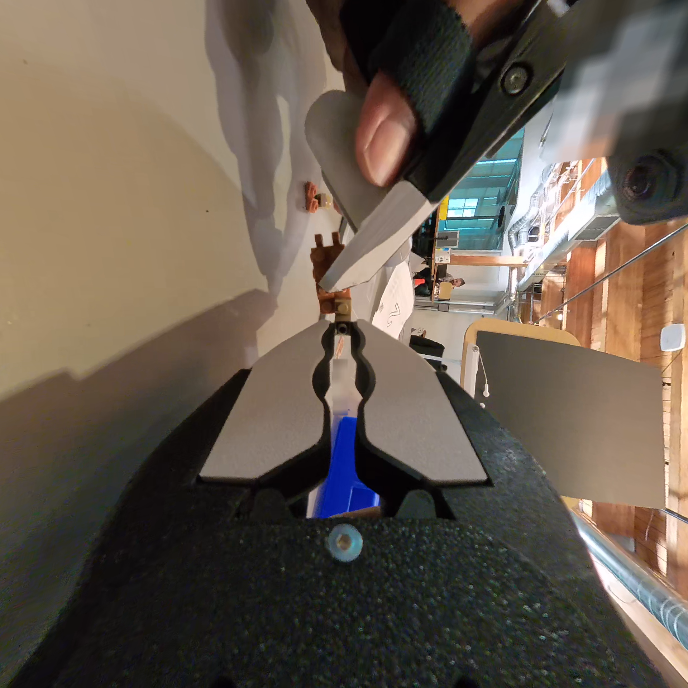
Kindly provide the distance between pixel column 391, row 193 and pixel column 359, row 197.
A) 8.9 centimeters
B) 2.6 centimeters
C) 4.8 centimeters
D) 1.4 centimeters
D
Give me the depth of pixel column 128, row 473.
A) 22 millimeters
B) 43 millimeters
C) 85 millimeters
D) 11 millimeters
C
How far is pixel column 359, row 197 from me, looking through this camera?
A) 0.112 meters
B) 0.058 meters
A
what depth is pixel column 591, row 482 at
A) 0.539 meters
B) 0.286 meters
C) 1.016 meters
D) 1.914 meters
A
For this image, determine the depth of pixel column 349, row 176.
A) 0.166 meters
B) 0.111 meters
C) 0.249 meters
B
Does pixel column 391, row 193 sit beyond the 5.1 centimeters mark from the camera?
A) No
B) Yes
B
